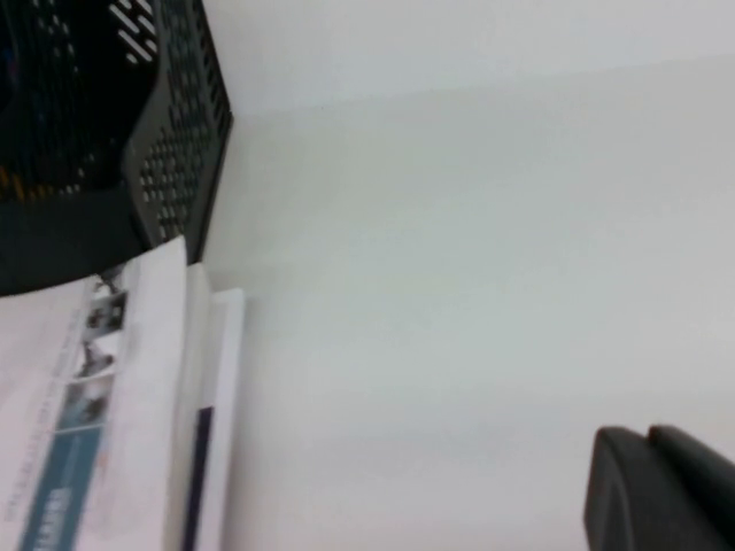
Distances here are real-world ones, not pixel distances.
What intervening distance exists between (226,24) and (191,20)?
5.8cm

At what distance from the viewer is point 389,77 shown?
0.585m

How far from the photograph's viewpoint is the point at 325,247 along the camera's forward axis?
1.438 feet

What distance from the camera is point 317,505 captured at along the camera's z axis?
29.7cm

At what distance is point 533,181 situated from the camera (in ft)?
1.532

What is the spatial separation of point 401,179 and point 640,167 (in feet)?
0.521

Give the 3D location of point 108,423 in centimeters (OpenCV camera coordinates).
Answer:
(-10.6, 5.5, 29.0)

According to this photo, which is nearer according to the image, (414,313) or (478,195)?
(414,313)

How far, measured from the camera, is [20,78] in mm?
450

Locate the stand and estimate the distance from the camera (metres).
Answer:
(172, 148), 0.418 metres

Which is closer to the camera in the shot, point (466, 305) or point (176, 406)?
point (176, 406)

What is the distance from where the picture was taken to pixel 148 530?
0.817ft

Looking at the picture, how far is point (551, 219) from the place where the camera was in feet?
1.417

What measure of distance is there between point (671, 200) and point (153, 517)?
1.145ft

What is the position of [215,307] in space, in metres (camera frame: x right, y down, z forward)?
(-0.079, 0.009, 0.368)

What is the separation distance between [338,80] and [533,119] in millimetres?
166

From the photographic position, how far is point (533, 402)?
32.5 centimetres

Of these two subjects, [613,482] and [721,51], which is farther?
[721,51]
